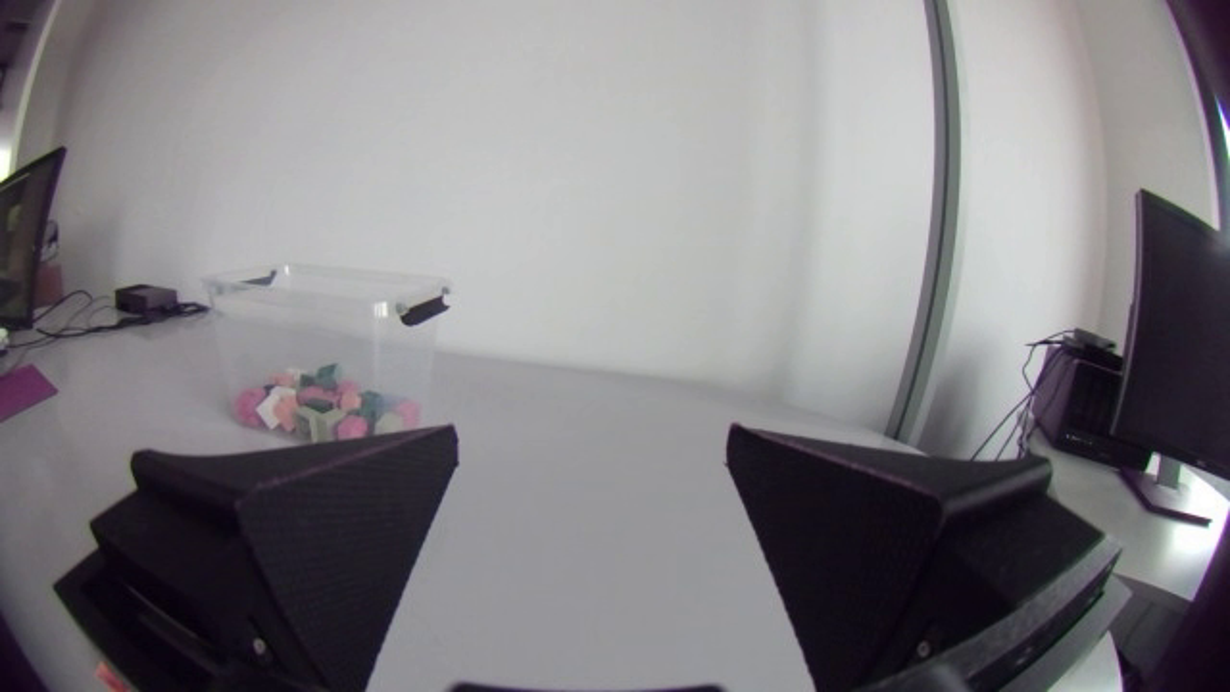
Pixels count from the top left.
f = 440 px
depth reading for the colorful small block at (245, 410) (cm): 38.6
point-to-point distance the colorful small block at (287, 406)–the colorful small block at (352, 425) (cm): 9.5
